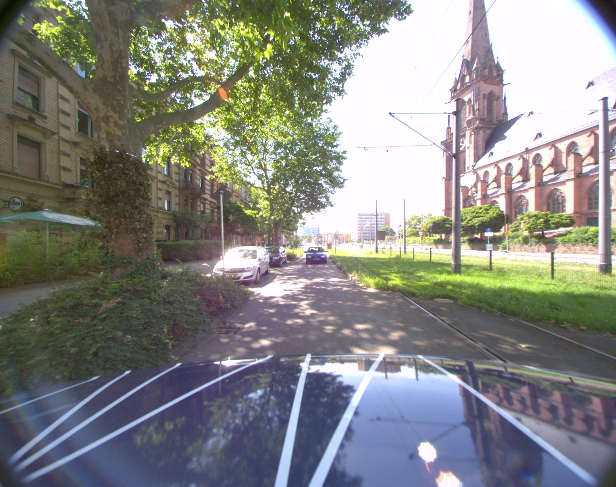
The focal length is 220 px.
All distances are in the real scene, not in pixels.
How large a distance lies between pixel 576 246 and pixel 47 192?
4727cm

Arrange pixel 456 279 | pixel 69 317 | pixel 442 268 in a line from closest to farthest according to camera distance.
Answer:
1. pixel 69 317
2. pixel 456 279
3. pixel 442 268

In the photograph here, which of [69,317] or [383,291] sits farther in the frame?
[383,291]

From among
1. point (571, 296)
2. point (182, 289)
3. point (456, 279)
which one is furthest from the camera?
point (456, 279)

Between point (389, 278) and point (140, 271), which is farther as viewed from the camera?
point (389, 278)

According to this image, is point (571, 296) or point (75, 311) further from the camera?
point (571, 296)

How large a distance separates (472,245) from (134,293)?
49.3m

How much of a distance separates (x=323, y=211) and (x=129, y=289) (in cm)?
1940

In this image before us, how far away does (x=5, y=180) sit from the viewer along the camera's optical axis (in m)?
10.9

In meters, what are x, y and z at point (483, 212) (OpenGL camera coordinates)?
(30.03, 5.67, -37.35)

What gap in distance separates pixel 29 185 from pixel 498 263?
1211 inches

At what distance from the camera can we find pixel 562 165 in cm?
3987

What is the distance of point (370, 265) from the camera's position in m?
15.0

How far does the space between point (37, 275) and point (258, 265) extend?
7.45 metres

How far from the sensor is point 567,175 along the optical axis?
3560 cm

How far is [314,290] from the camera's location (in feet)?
25.8

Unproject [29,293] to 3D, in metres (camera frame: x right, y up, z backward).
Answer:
(-9.16, -1.56, -7.08)

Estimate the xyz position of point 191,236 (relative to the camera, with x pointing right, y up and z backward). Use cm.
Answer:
(-1530, 129, -2806)

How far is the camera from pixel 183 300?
3.96 meters

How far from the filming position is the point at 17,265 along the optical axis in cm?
702

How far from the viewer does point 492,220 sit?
35.3 meters

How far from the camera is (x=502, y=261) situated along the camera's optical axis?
1808 centimetres

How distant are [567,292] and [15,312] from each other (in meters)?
15.1
